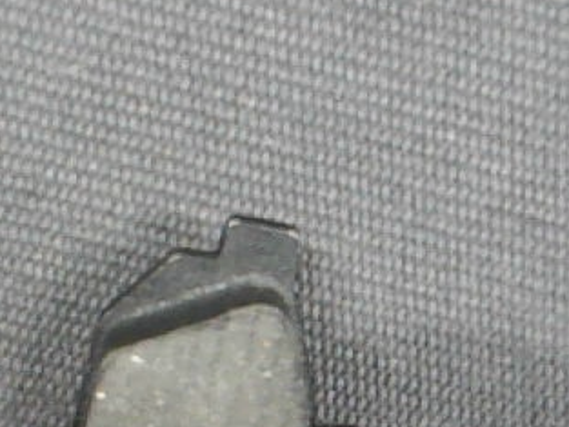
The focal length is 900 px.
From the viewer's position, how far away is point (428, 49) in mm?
146

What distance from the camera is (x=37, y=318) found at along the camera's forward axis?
143 mm

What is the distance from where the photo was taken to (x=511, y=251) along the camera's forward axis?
0.15 m

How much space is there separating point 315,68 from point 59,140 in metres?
0.04

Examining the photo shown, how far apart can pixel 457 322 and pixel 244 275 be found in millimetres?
47

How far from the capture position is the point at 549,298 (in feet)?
0.50

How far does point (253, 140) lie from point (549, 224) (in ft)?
0.16

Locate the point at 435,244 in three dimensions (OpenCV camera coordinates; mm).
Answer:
(24, 5, 150)

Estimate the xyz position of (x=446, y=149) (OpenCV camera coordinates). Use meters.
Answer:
(0.026, -0.010, 0.148)

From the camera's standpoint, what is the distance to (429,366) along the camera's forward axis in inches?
5.98

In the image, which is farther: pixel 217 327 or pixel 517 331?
pixel 517 331

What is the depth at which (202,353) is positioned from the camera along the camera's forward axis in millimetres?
114

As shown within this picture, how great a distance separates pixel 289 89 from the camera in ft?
0.47

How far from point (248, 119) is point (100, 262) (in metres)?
0.03

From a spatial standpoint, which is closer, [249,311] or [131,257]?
[249,311]

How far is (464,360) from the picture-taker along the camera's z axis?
0.15m

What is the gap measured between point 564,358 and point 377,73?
0.06 m

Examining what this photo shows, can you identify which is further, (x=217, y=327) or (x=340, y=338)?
(x=340, y=338)

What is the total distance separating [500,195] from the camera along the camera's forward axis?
15.0 cm

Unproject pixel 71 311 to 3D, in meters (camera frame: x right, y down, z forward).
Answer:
(-0.034, 0.016, 0.143)

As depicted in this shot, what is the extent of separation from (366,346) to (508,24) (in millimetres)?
56
